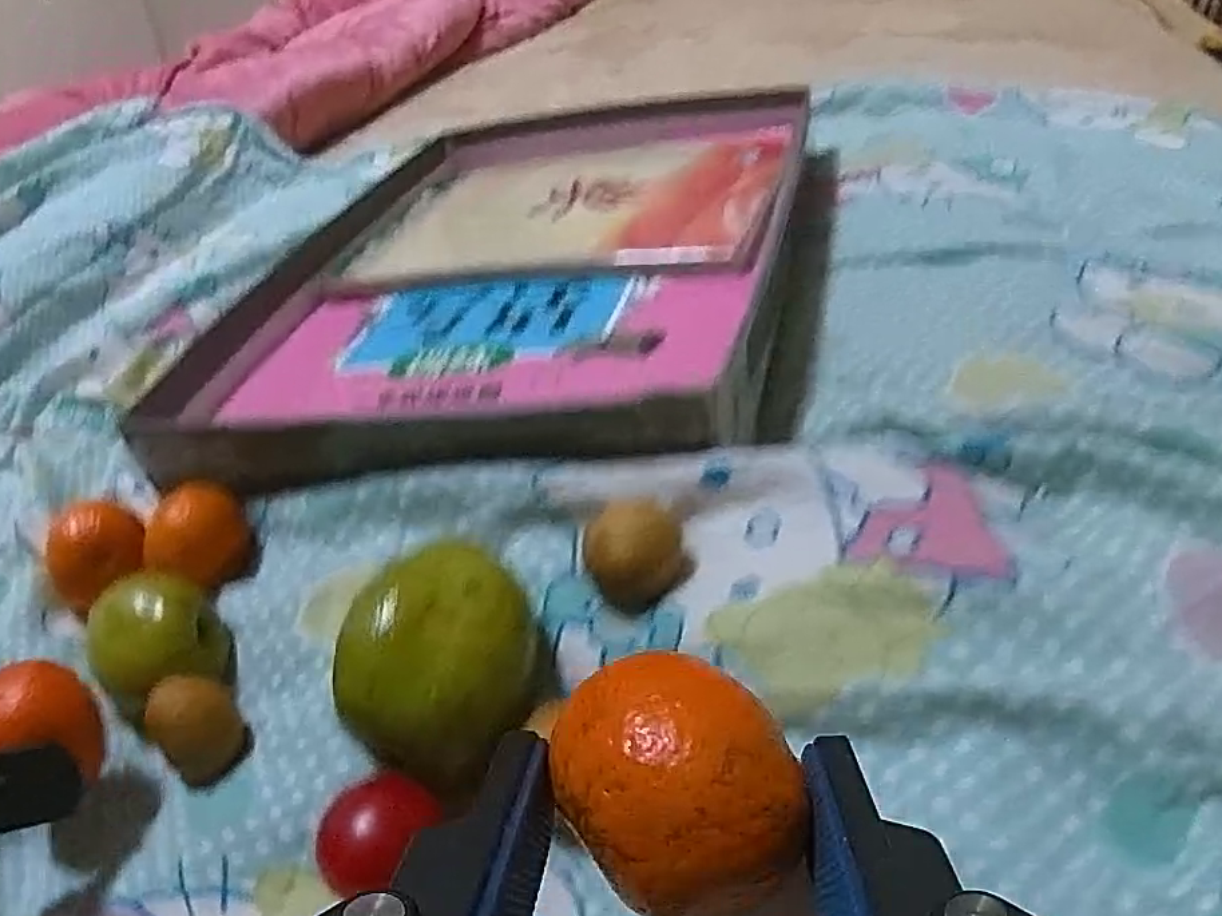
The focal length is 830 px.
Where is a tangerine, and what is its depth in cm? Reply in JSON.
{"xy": [677, 786], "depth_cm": 10.0}
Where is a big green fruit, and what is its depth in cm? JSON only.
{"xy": [436, 659], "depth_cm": 15.9}
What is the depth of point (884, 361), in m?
0.239
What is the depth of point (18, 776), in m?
0.135
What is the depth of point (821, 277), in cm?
29.3
